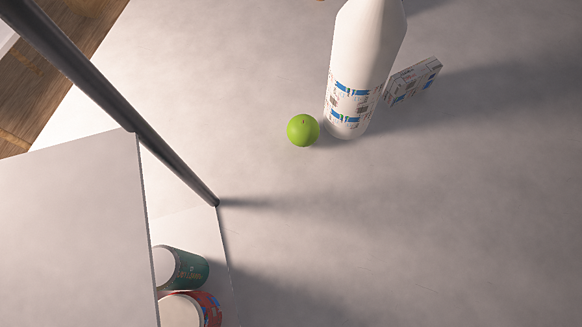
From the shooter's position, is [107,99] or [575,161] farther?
[575,161]

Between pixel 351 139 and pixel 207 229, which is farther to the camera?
pixel 351 139

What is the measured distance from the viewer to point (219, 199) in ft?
1.74

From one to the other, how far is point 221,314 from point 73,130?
1.522ft

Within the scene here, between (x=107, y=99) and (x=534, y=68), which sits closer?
(x=107, y=99)

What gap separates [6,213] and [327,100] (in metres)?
0.42

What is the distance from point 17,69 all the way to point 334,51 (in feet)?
5.92

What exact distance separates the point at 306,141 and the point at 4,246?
0.40m

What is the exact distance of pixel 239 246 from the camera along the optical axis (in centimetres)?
50.0

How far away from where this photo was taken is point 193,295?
0.40 meters

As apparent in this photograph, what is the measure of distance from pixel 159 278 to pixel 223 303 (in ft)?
0.48

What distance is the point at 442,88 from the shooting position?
0.61m

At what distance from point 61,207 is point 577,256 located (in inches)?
27.36

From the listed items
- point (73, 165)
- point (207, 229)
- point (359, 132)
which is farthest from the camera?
point (359, 132)

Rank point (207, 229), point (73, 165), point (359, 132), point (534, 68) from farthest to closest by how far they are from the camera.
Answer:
point (534, 68), point (359, 132), point (207, 229), point (73, 165)

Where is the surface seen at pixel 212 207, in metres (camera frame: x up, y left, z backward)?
(-0.076, 0.137, -0.522)

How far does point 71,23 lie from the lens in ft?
5.22

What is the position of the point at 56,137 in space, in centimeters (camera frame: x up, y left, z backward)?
(5.1, 46.1, -59.1)

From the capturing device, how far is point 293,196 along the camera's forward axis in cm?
53.0

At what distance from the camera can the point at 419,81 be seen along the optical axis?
21.71 inches

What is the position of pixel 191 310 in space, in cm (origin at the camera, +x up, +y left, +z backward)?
(-18.2, 12.3, -37.1)

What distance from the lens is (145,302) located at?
0.22 meters

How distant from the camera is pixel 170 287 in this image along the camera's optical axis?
0.36 meters
